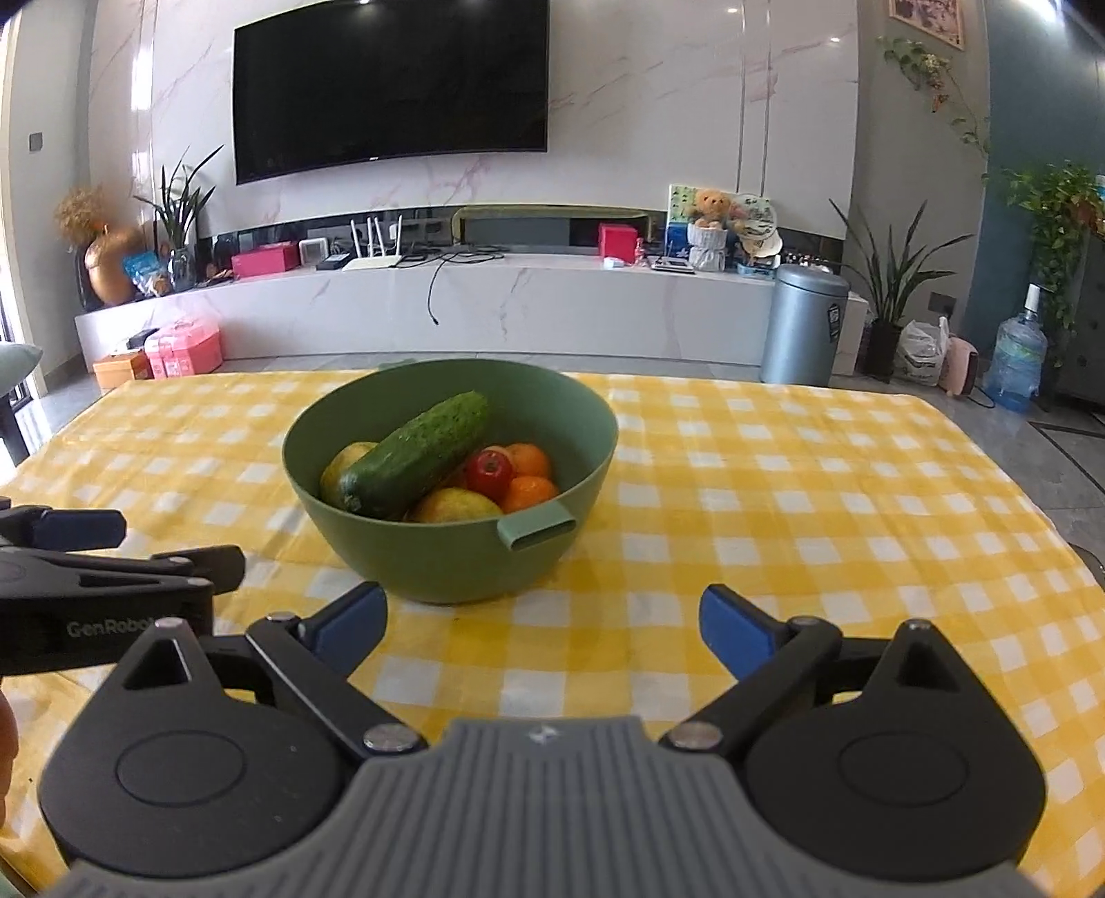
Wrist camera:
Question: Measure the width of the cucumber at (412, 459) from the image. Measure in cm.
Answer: About 3.8 centimeters.

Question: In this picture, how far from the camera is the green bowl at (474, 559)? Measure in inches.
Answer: About 9.2 inches.

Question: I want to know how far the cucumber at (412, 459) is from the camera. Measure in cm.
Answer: About 25.8 centimeters.

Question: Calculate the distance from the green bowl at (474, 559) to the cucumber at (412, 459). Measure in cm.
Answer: About 6.2 centimeters.

